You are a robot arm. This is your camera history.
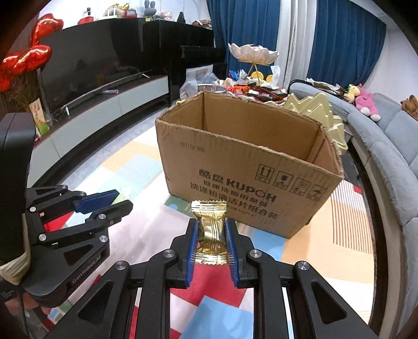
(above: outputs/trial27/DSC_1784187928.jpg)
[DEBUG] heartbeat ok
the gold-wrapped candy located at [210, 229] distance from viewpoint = 11cm.
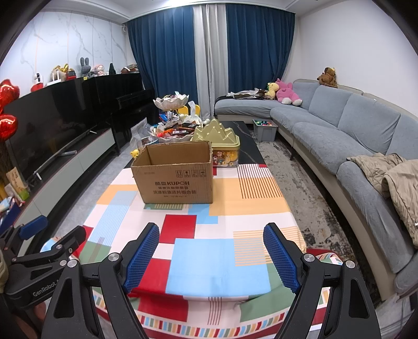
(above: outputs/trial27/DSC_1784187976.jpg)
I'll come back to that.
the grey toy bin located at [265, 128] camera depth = 178cm.
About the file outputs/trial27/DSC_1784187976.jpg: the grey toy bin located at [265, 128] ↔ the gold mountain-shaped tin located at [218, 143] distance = 139cm.
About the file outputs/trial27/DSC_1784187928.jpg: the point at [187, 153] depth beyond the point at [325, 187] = 6cm.
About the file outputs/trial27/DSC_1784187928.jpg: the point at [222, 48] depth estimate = 189cm.
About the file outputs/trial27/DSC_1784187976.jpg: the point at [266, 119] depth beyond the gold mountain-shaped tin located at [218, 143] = 135cm.
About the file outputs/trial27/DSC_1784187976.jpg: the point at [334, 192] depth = 81cm.
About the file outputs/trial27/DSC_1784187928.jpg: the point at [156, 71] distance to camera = 148cm.
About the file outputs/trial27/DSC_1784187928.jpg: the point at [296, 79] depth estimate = 187cm.
